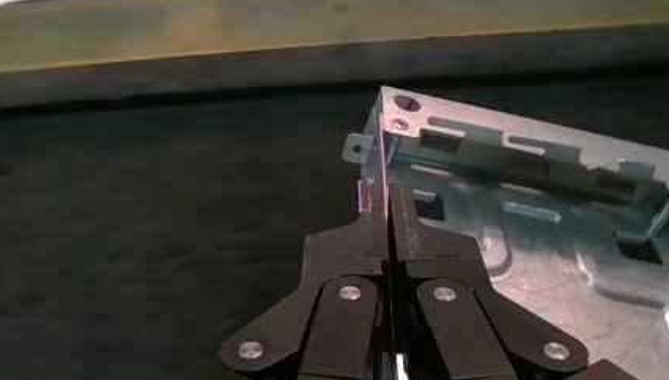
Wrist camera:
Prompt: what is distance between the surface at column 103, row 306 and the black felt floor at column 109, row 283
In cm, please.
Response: My estimate is 1.0 cm.

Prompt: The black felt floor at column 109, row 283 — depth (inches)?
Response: Close to 11.3 in.

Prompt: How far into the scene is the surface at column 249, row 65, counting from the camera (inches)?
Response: Its depth is about 12.3 in.

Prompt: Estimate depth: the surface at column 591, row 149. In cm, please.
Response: It's roughly 18.7 cm from the lens.

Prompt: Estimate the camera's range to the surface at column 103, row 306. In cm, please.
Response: The depth is 28.5 cm.

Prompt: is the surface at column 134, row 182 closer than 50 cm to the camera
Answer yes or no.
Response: Yes

